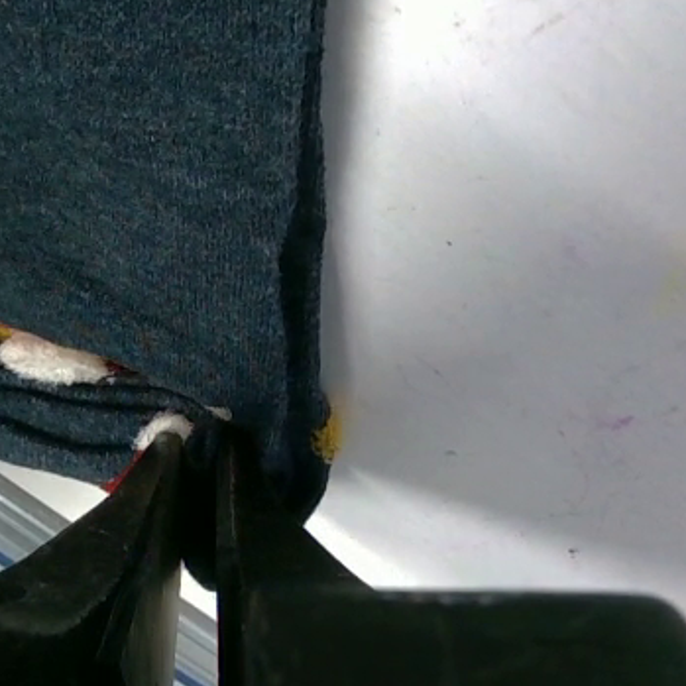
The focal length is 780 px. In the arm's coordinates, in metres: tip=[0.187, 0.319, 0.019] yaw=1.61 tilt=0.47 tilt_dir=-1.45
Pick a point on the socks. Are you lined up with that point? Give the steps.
Socks: at (81, 142)
Spot straight below the gripper: (225, 413)
Offset right in the picture ≈ -0.015 m
Offset up in the picture ≈ 0.067 m
Picture right, in the arm's axes = (cos(yaw), sin(yaw)) = (cos(1.61), sin(1.61)) = (-0.039, 0.999)
Picture up, in the arm's axes = (-sin(yaw), cos(yaw)) = (-0.999, -0.039)
Move = offset right * picture right + offset up * picture up = -0.015 * (-0.039, 0.999) + 0.067 * (-0.999, -0.039) = (-0.066, -0.018) m
New position = tip + move = (0.187, 0.319) + (-0.066, -0.018) = (0.121, 0.301) m
Length of the move = sqrt((-0.066)^2 + (-0.018)^2) = 0.068 m
Lined up (within 0.02 m)? 0.068 >= 0.02, so no
